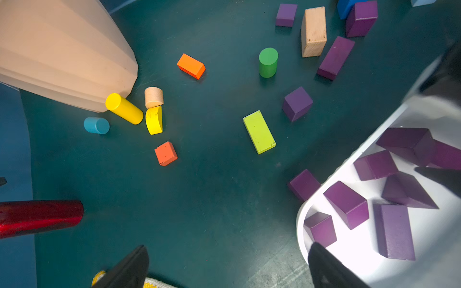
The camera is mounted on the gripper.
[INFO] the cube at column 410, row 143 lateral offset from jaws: 22 cm right
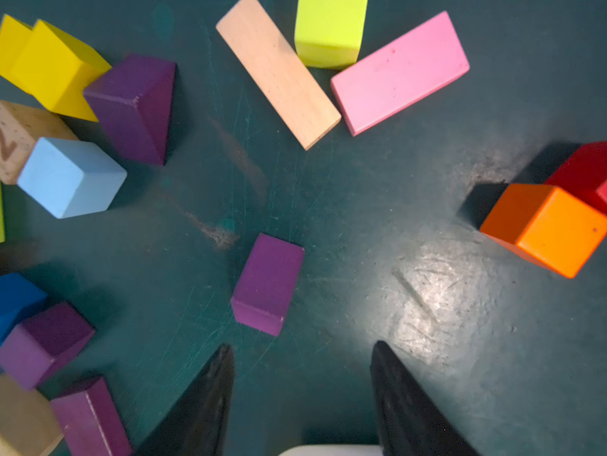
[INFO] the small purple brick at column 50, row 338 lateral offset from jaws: 15 cm left
